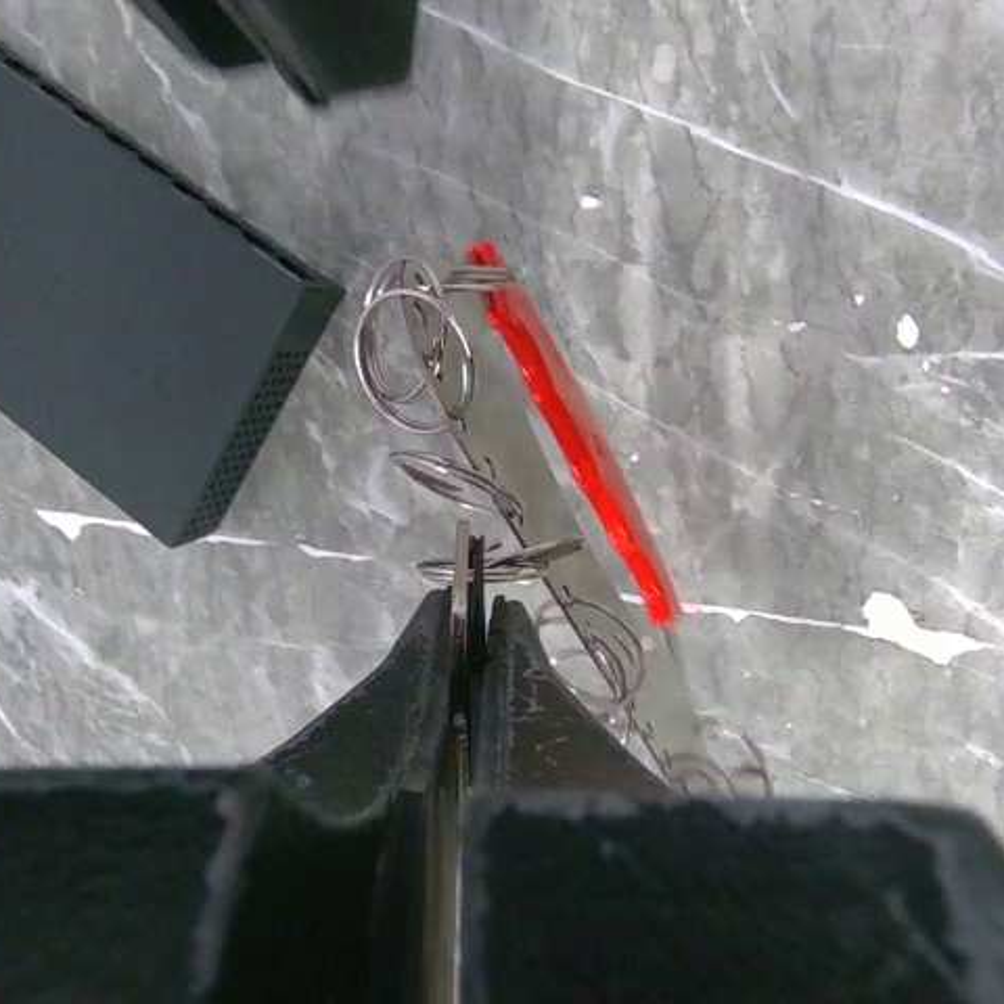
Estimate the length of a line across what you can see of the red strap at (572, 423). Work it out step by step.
Real size: about 11.1 cm
Opposite edges: (499, 289), (677, 616)
Apparent size = sqrt((677 - 499)^2 + (616 - 289)^2) = 372 px
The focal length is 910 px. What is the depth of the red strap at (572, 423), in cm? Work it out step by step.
Depth = focal length * real size / apparent size = 910 * 11.1 / 372 = 27.2 cm
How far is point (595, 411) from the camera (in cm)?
27.0
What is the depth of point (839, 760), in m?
0.27
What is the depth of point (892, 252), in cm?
23.8
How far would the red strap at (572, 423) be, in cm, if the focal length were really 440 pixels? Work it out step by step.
Depth = focal length * real size / apparent size = 440 * 11.1 / 372 = 13.1 cm
